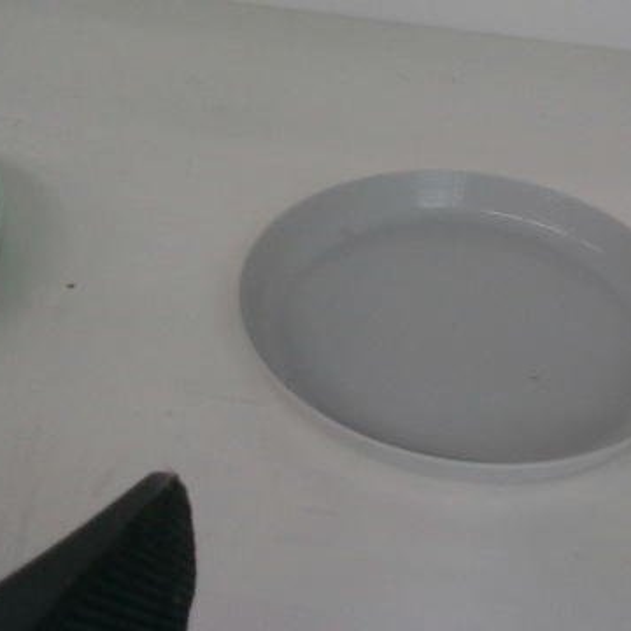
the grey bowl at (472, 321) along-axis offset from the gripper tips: 0.208 metres
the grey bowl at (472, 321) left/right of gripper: Right
